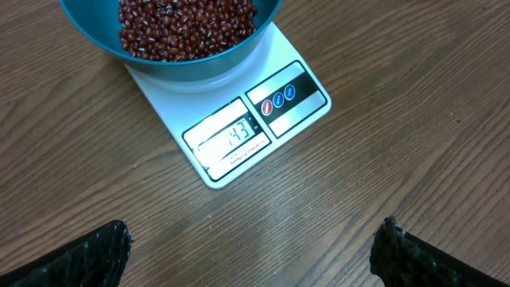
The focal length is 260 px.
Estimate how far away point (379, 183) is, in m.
0.265
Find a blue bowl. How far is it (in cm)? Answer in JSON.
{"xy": [92, 14], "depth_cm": 20.4}
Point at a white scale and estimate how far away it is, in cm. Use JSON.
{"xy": [234, 114], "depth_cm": 24.9}
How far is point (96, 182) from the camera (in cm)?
24.4
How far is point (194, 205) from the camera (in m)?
0.246
